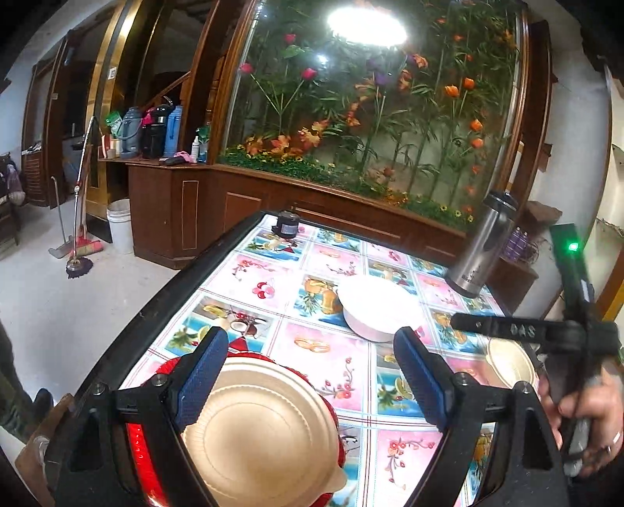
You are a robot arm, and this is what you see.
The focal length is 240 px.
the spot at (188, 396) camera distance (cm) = 6.6
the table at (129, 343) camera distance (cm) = 24.1
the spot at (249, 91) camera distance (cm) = 112.4
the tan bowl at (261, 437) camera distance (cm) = 16.9
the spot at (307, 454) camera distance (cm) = 15.3
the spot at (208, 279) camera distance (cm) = 40.7
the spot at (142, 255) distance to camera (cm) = 147.5
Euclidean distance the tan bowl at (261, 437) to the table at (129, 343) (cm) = 21.9
